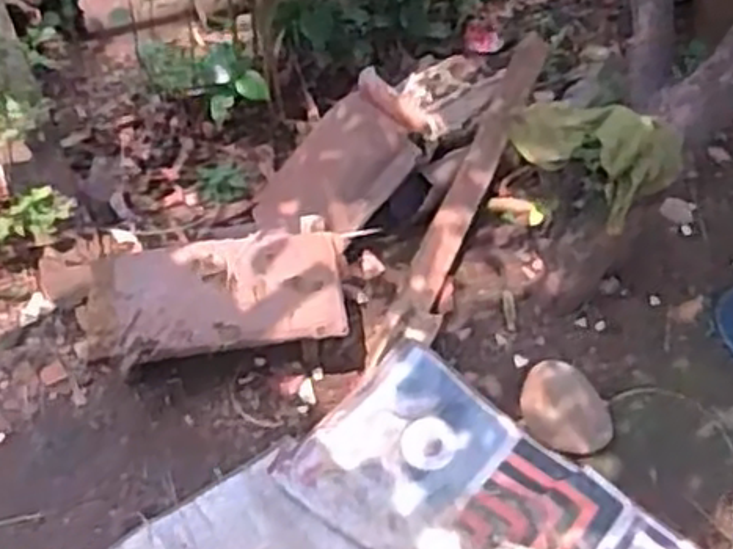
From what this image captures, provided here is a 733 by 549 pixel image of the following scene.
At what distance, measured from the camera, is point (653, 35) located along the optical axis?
1530 millimetres

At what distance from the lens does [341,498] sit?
5.196 ft

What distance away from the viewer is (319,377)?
67.78 inches

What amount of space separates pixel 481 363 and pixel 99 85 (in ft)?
4.03

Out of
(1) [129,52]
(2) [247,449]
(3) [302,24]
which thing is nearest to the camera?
(2) [247,449]

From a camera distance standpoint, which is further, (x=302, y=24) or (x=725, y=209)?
(x=302, y=24)

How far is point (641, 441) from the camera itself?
1.65 metres

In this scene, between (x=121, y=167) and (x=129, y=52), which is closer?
(x=121, y=167)

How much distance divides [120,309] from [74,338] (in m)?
0.22

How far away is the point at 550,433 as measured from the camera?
5.342 ft

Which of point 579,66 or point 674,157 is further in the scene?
point 579,66

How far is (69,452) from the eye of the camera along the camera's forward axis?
1.65 meters

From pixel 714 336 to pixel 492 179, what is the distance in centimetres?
49.4

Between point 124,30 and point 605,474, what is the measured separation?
1.57 metres

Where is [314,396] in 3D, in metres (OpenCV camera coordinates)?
(-0.090, 0.212, 1.703)

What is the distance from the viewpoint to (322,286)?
5.245 feet

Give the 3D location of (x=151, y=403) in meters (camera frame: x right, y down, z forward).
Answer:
(-0.378, 0.228, 1.711)

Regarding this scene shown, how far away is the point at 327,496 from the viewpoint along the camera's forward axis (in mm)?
1590

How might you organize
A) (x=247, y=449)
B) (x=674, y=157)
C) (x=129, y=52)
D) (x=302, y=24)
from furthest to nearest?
1. (x=129, y=52)
2. (x=302, y=24)
3. (x=247, y=449)
4. (x=674, y=157)

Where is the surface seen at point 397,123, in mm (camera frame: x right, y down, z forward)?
(58, -279, 1805)

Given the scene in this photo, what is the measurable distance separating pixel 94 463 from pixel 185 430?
6.33 inches

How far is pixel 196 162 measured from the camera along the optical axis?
2.02 m

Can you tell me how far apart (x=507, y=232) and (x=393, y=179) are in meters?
0.25
